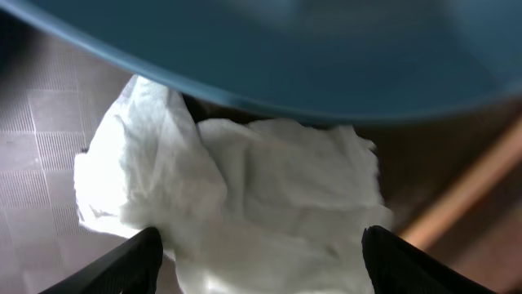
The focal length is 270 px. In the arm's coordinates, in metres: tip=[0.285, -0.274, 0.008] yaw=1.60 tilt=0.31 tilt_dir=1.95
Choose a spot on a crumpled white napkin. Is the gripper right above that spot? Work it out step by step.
Crumpled white napkin: at (245, 189)
Going straight down, the gripper lands at: (259, 239)
Error right in the image ~ -0.003 m
Error up in the image ~ 0.018 m
Image right, in the arm's axes = (cos(yaw), sin(yaw)) = (cos(1.60), sin(1.60)) = (-0.029, 1.000)
Image up, in the arm's axes = (-sin(yaw), cos(yaw)) = (-1.000, -0.029)
Move = error right * image right + error up * image up = -0.003 * (-0.029, 1.000) + 0.018 * (-1.000, -0.029) = (-0.018, -0.004) m
Goal = tip + move = (0.285, -0.274) + (-0.018, -0.004) = (0.267, -0.278) m
Distance to move = sqrt((-0.018)**2 + (-0.004)**2) = 0.018 m
Lined up (within 0.02 m)? 0.018 < 0.02, so yes
